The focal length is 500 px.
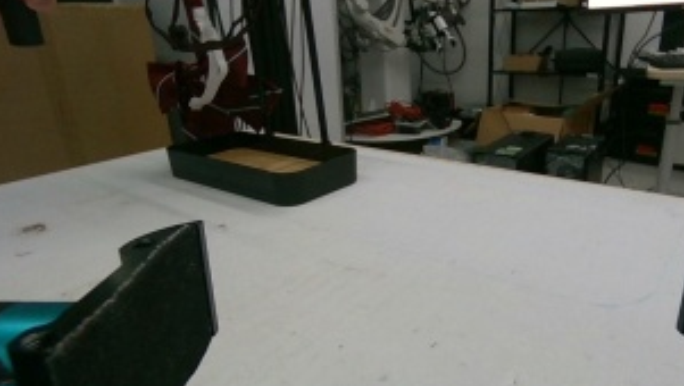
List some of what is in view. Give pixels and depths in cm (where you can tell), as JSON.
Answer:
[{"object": "cloth", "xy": [210, 82], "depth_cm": 53.8}, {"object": "tray", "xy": [262, 166]}]

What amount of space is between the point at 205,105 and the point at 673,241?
483 mm

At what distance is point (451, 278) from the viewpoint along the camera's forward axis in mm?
289

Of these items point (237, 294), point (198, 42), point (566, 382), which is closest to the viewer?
point (566, 382)

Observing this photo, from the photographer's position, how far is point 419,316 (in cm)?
25.4

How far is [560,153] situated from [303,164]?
1409 millimetres

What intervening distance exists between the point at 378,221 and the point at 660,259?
19.6 cm

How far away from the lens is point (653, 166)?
8.217 ft

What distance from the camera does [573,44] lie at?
9.739 feet

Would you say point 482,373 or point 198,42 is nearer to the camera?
point 482,373

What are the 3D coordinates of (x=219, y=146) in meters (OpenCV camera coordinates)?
(-0.140, -0.053, 0.594)

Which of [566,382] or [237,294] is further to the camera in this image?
[237,294]

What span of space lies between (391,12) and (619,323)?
2947 millimetres

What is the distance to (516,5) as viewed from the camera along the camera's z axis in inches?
115.14

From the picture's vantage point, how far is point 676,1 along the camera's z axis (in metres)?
1.409

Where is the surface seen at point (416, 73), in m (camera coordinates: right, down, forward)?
(0.552, -0.863, 3.595)

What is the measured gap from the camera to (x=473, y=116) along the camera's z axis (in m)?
3.226

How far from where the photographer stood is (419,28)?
9.779 feet
